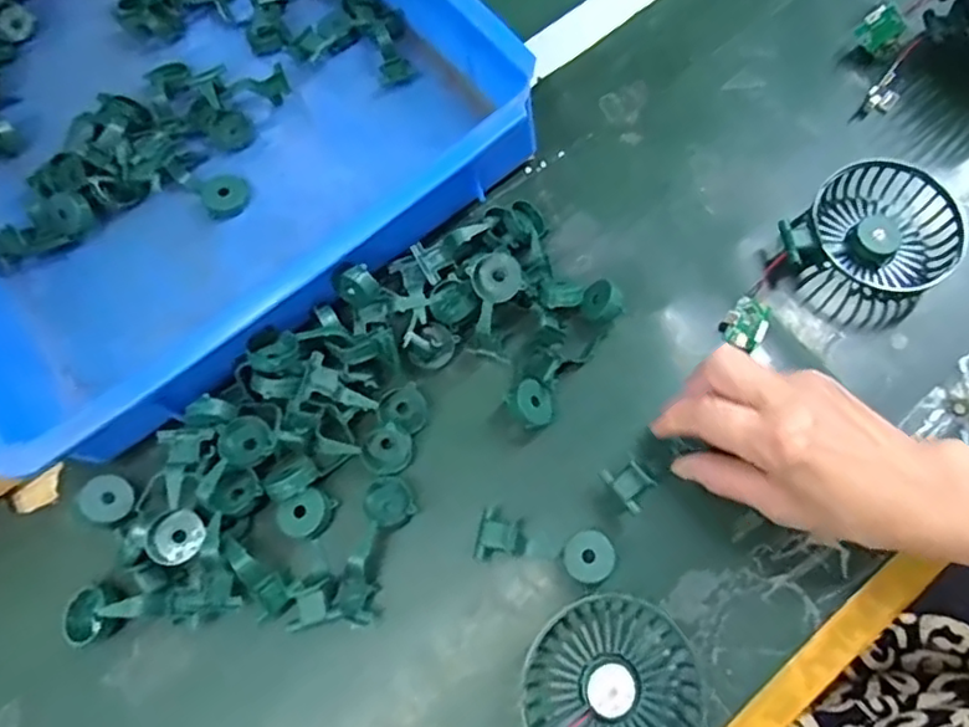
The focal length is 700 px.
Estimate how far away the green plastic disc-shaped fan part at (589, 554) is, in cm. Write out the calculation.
Opposite edges: (589, 529), (589, 585)
Physical size ~ 3.1 cm
Size in the image = 585 - 529 = 56 px
Depth = focal length * physical size / size in the image = 700 * 3.1 / 56 = 38.8 cm
